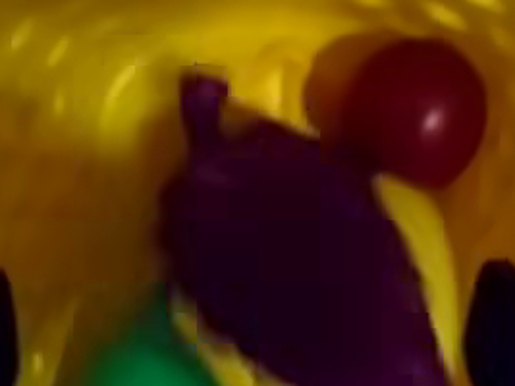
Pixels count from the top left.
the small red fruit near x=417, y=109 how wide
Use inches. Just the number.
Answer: 1.9
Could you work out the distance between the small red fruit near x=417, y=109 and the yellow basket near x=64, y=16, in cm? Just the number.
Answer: 11.3
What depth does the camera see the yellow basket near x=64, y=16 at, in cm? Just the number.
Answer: 21.6
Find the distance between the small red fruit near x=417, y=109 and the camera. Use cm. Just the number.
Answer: 23.4
